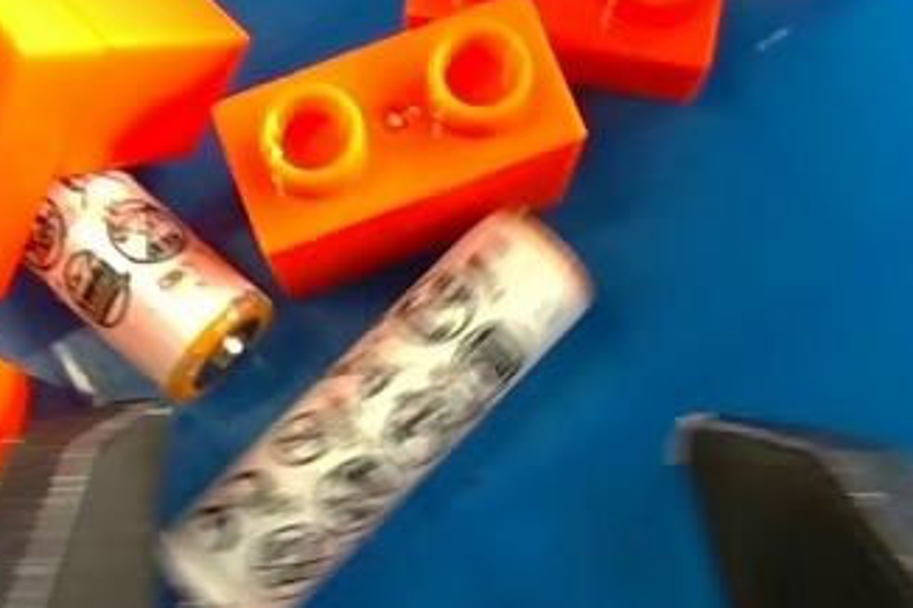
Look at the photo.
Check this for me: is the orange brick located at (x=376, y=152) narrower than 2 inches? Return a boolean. True
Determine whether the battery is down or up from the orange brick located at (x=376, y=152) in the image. down
